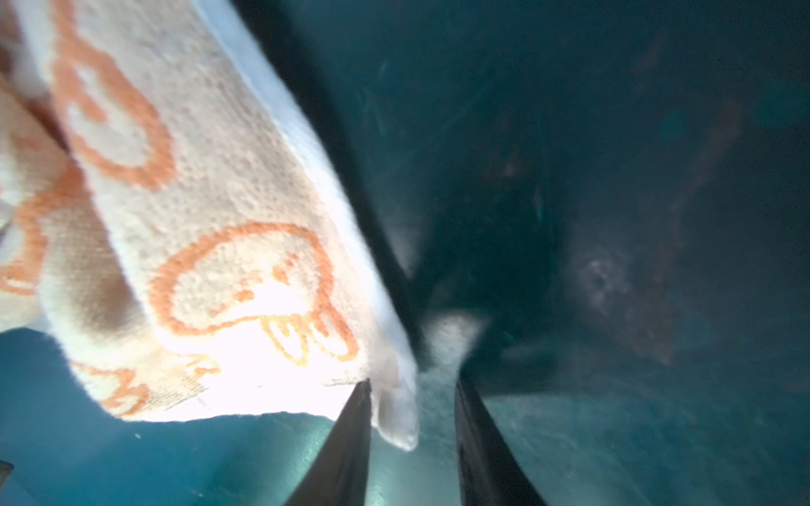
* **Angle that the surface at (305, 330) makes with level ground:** 3 deg
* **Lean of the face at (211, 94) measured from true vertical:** 67 deg
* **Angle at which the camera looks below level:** 58 deg
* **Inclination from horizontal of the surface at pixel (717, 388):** 0 deg
